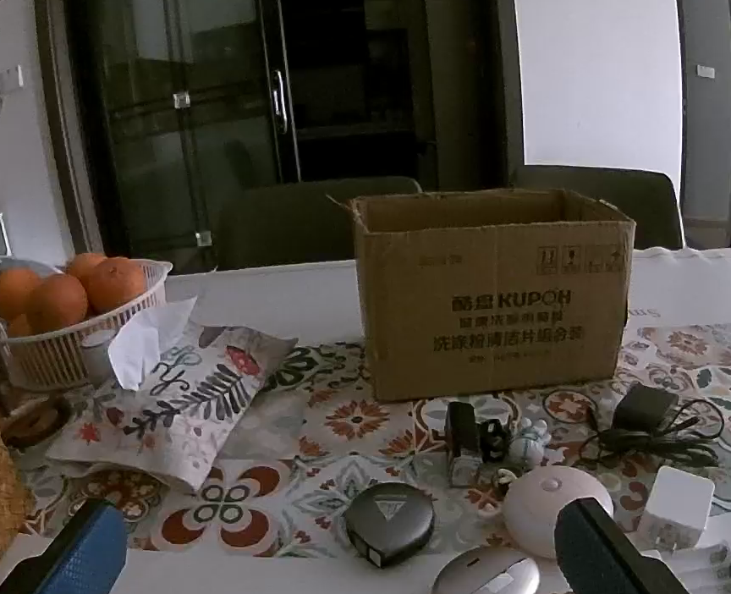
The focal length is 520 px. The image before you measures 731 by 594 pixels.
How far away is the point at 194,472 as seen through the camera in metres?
0.321

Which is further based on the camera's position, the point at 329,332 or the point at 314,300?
the point at 314,300

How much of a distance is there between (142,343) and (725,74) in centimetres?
355.8

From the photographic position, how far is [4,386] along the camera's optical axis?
0.429 m

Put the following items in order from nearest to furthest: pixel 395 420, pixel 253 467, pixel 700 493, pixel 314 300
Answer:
pixel 700 493 < pixel 253 467 < pixel 395 420 < pixel 314 300

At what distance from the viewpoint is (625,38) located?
4.549 feet

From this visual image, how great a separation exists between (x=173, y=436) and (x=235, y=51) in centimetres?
154.2

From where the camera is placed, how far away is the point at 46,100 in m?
1.474

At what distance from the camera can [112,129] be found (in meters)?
1.635

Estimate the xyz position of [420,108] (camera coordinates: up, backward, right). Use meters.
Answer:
(0.659, -1.730, 0.193)

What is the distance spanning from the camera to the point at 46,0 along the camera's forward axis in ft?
4.380

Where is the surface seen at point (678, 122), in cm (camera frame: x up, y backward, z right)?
(62.2, -147.7, 106.3)

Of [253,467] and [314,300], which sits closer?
[253,467]

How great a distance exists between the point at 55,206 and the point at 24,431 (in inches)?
60.45

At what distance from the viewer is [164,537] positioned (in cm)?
30.6

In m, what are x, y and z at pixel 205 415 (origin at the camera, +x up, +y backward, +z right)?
(-0.088, -0.372, -0.121)

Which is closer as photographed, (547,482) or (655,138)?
(547,482)

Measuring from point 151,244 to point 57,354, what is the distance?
4.690ft

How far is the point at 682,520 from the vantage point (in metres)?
0.252

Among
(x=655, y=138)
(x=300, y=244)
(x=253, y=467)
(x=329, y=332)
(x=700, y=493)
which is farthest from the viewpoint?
(x=655, y=138)

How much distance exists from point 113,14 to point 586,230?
1.783m

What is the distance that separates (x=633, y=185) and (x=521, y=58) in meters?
0.698

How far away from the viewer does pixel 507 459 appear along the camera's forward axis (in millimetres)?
354
